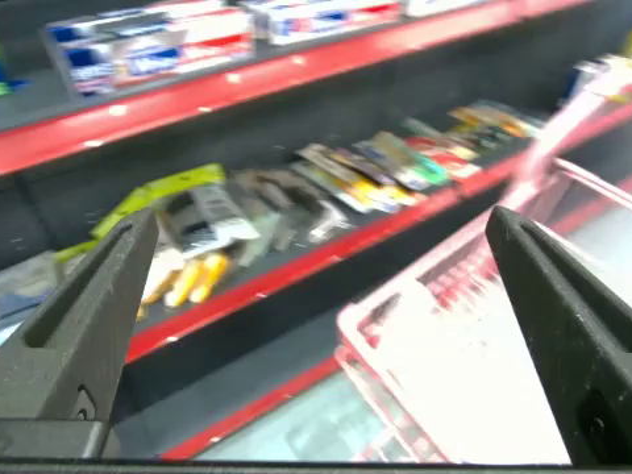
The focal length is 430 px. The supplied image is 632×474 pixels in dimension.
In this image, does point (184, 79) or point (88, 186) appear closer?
point (184, 79)

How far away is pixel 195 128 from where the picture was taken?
88.3 centimetres

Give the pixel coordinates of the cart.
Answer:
(605, 98)

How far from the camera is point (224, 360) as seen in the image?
1.12 meters

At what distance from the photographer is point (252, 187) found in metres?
0.95

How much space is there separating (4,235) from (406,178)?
85.9 centimetres

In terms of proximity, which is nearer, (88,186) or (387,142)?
(88,186)

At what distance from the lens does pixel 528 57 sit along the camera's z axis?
1.40 m

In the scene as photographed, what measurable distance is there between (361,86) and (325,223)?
1.291 ft

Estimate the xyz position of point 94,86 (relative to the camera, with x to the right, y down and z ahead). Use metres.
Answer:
(-0.262, -0.178, 0.486)

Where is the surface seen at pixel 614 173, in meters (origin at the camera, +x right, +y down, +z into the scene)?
(1.094, -0.236, 1.658)

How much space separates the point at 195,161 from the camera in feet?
3.04

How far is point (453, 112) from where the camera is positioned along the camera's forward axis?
1.32 meters

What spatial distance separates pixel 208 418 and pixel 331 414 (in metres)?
0.33

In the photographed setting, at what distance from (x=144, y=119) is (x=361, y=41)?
1.109 feet

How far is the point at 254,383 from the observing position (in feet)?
3.54

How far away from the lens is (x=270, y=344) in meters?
1.15

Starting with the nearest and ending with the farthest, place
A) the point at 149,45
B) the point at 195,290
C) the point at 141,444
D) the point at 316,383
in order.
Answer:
the point at 149,45 → the point at 195,290 → the point at 141,444 → the point at 316,383
